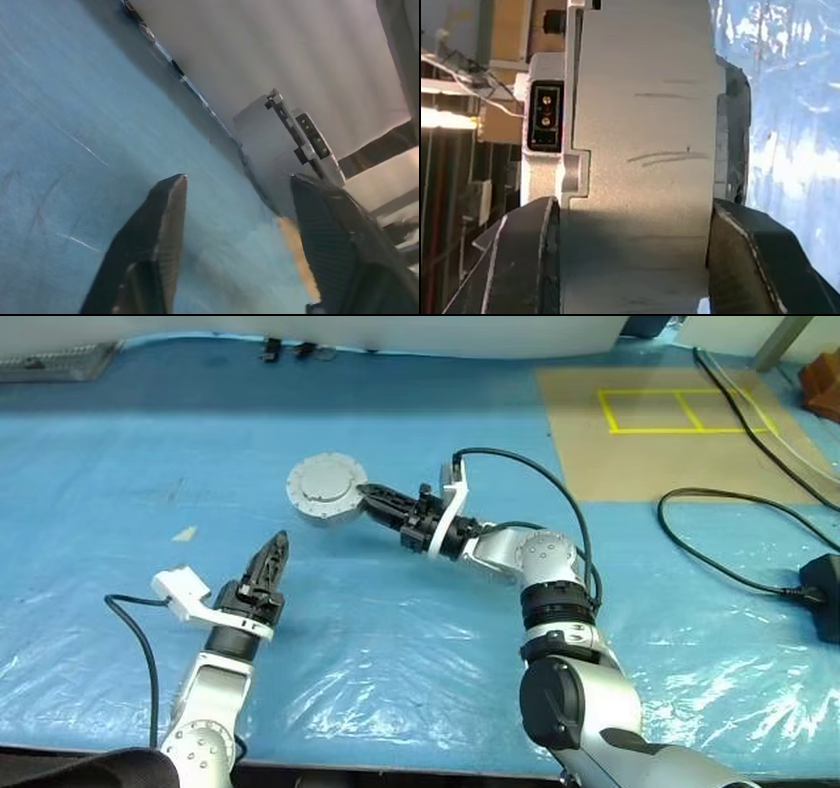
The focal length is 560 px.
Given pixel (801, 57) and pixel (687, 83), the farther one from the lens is pixel (801, 57).
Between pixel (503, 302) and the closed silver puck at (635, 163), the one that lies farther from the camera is the closed silver puck at (635, 163).
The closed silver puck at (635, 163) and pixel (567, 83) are 1.8 cm apart.
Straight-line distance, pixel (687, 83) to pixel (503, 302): 4.9 cm.
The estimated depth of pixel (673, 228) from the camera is 9.5 cm.
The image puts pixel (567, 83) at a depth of 9.6 cm.
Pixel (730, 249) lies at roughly 8.7 cm from the camera.
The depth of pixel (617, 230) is 9.4 cm.
